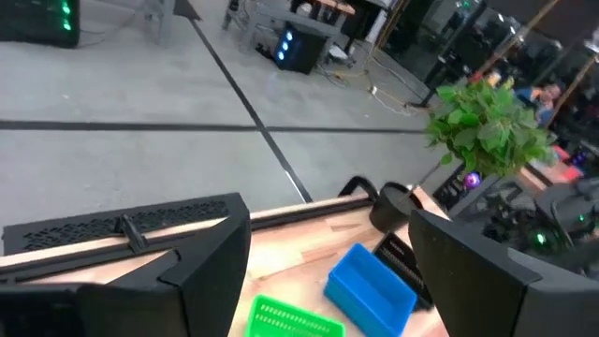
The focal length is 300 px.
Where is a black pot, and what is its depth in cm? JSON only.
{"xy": [389, 213], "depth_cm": 74.6}
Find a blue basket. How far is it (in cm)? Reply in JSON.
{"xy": [367, 290], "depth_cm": 61.4}
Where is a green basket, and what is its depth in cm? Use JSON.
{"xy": [277, 319], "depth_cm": 46.5}
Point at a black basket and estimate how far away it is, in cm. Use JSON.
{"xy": [394, 252], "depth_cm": 70.1}
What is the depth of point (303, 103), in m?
3.04
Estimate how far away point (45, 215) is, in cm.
120.9
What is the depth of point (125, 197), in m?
1.43
